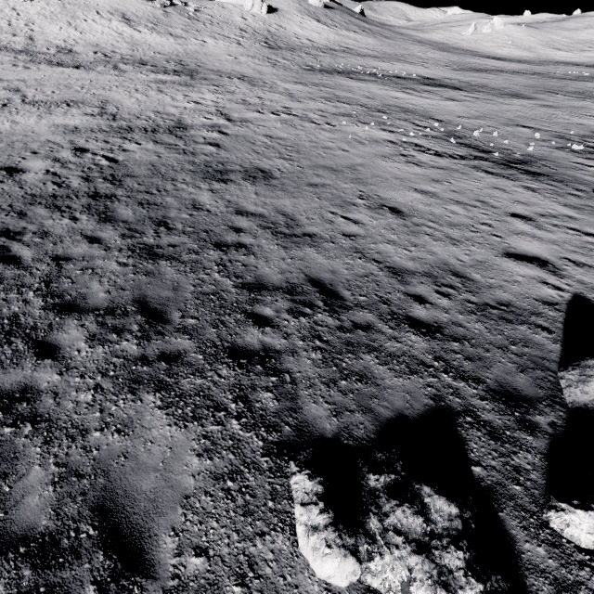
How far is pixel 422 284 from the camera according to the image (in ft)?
26.9

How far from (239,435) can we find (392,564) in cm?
254

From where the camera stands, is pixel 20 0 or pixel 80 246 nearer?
pixel 80 246

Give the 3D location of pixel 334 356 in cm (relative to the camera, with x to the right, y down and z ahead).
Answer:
(77, 122, 606)

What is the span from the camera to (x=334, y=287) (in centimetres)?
779

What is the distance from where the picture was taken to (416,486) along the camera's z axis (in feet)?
13.6

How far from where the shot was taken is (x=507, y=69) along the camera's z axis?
45.3m

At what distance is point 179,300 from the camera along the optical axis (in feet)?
22.9

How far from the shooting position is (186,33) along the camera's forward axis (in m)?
40.5

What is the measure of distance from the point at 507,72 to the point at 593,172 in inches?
1569

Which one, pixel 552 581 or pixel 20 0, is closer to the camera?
pixel 552 581

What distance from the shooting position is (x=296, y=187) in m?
12.4

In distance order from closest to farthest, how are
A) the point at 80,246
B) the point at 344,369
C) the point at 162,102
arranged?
the point at 344,369
the point at 80,246
the point at 162,102

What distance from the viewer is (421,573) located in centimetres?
344

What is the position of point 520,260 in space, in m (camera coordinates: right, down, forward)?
(7.08, -1.16, 9.42)

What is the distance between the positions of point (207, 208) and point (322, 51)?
157 feet

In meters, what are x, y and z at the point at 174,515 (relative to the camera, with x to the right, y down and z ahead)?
(-1.60, 2.85, 3.88)

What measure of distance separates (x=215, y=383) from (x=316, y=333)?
2335mm

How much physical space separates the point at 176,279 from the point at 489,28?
111281 millimetres

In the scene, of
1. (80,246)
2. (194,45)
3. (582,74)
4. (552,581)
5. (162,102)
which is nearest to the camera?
(552,581)

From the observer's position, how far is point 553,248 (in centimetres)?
1006

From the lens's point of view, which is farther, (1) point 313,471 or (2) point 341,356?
(2) point 341,356

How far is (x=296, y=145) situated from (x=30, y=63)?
28.9 m
